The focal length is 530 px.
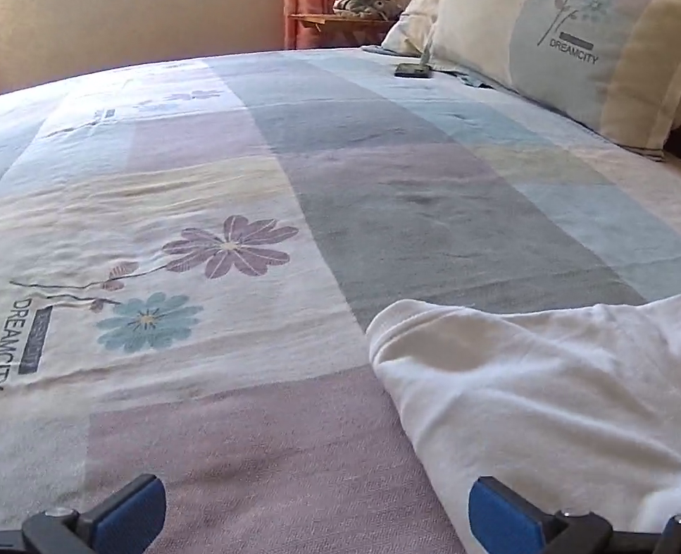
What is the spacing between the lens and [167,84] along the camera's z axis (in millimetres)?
1022

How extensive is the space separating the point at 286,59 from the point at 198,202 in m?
0.949

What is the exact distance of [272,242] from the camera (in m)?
0.425

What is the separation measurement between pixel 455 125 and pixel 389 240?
1.260 feet

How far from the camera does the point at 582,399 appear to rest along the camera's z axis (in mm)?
240

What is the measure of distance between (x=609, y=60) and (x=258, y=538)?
0.860 metres

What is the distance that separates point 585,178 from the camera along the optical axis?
1.992 feet

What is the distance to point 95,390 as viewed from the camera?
0.277 m

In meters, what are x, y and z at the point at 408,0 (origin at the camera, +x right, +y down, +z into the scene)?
(0.317, -1.278, 2.161)

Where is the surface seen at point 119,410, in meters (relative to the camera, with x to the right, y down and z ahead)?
(-0.122, 0.071, 0.265)

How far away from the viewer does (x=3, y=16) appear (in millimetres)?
1835

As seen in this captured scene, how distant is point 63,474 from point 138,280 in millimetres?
179

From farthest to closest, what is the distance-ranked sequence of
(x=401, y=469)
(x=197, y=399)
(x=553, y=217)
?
1. (x=553, y=217)
2. (x=197, y=399)
3. (x=401, y=469)

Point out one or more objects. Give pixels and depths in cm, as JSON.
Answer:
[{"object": "pillow", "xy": [584, 51], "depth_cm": 77.0}, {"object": "patchwork bedspread", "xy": [197, 180], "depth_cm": 53.5}, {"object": "dark phone", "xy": [410, 70], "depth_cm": 117.1}, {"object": "bedside shelf", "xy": [351, 26], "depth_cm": 175.5}, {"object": "white garment", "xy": [555, 391], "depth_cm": 24.2}]

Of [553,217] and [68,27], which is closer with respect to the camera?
[553,217]

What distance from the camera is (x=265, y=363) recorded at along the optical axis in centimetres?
30.3

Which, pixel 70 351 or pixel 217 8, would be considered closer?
pixel 70 351

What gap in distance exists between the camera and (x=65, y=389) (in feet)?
0.903
